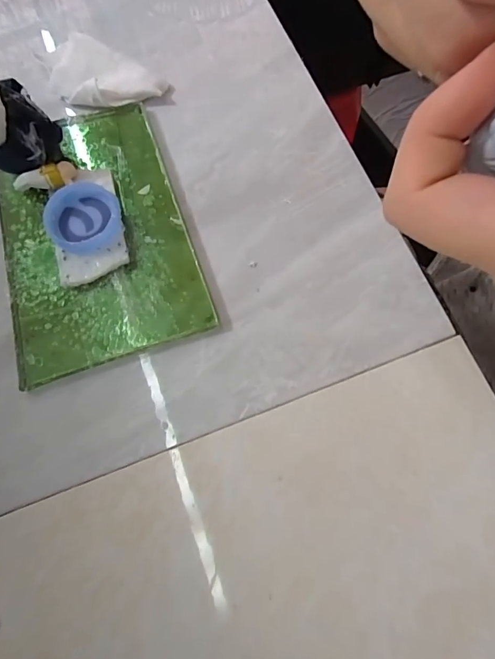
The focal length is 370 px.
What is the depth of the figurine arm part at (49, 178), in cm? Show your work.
Opposite edges: (13, 186), (78, 170)
Real size ≈ 2.4 cm
Size in pixels = √((78 − 13)² + (186 − 170)²) = 67 px
Depth = focal length × real size ÷ size in pixels = 370 × 2.4 ÷ 67 = 13.3 cm
